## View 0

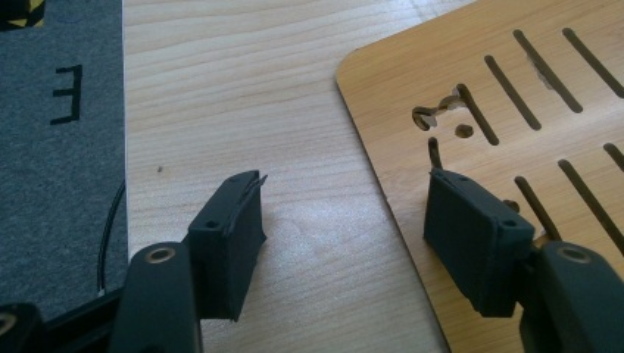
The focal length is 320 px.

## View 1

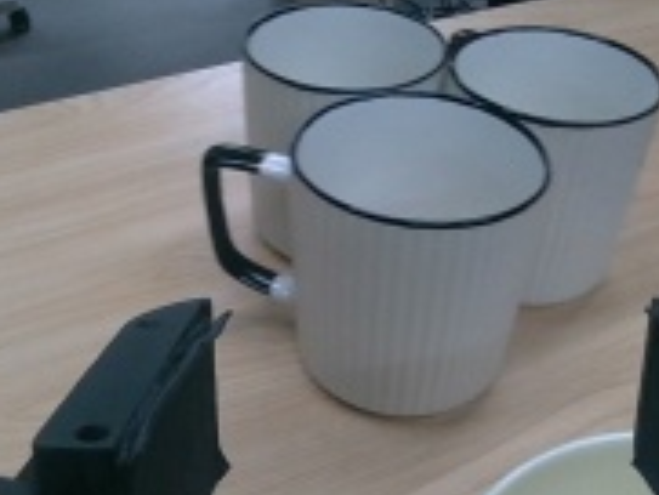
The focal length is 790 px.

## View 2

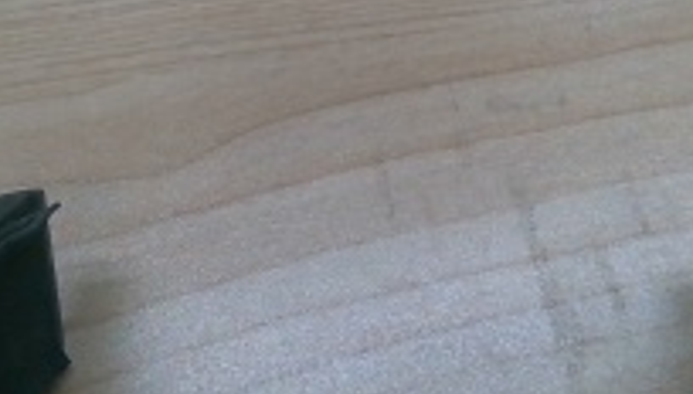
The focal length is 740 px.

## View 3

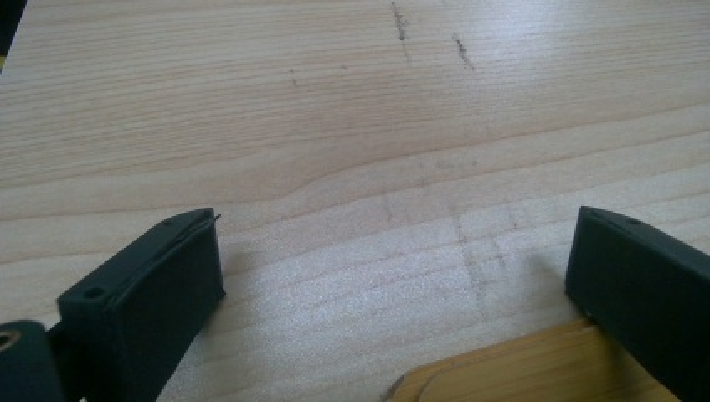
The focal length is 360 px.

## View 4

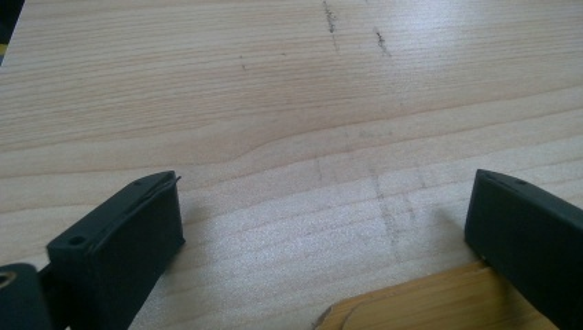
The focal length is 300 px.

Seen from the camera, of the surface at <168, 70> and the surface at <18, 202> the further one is the surface at <168, 70>.
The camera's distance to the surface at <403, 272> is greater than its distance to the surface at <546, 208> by 3.1 centimetres.
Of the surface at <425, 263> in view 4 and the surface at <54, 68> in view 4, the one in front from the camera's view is the surface at <425, 263> in view 4.
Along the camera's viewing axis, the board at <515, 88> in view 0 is 12.3 centimetres out.
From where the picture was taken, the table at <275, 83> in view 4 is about 12.8 centimetres away.
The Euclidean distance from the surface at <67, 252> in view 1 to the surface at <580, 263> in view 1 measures 23.4 centimetres.
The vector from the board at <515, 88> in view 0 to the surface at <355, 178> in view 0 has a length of 7.1 centimetres.
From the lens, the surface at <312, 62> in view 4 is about 13.3 centimetres away.
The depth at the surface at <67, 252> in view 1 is 37.6 centimetres.
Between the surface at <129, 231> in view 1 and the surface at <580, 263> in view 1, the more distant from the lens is the surface at <129, 231> in view 1.
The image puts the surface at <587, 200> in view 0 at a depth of 10.6 centimetres.
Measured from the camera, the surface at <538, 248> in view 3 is 10.4 centimetres away.
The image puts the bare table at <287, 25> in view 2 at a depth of 12.0 centimetres.
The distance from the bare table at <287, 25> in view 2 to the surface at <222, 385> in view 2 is 5.8 centimetres.
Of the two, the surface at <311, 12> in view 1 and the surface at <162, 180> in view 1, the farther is the surface at <162, 180> in view 1.
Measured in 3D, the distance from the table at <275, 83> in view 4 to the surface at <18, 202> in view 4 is 10.5 centimetres.
